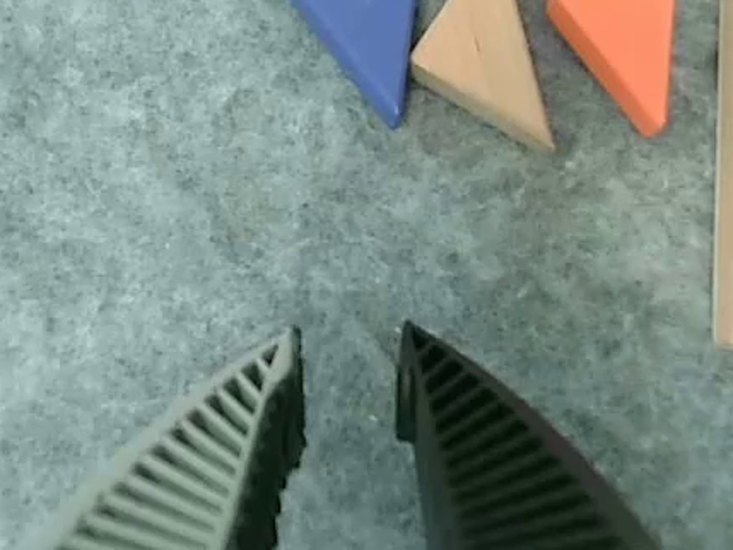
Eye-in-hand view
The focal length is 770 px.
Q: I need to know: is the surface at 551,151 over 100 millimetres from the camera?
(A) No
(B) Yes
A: B
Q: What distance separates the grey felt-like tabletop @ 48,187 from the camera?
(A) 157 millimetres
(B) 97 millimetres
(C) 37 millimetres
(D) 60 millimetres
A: A
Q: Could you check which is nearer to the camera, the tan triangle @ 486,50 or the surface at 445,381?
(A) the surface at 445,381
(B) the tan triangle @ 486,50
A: A
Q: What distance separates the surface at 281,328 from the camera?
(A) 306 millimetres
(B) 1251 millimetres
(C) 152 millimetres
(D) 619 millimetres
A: C
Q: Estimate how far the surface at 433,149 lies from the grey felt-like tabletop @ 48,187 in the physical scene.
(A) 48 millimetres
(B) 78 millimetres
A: B
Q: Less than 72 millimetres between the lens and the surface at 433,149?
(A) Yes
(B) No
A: B
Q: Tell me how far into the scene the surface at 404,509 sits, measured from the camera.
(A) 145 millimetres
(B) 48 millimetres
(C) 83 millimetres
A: A
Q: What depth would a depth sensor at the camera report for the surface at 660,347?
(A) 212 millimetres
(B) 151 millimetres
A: B
